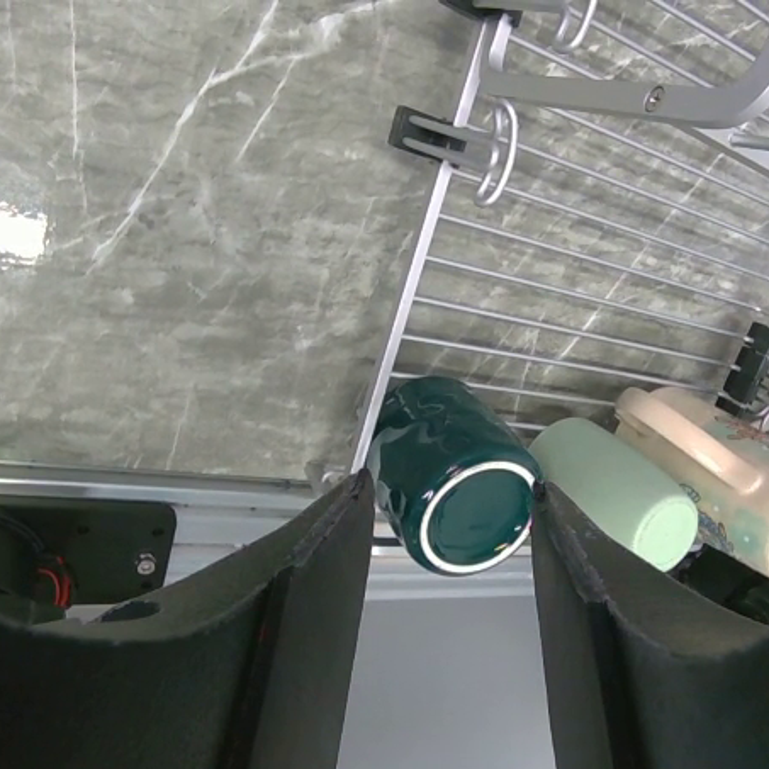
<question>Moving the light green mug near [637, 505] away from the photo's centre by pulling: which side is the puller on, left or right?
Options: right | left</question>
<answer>right</answer>
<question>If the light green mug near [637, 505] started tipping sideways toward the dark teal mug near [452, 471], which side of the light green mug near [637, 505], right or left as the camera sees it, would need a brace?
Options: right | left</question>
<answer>left</answer>
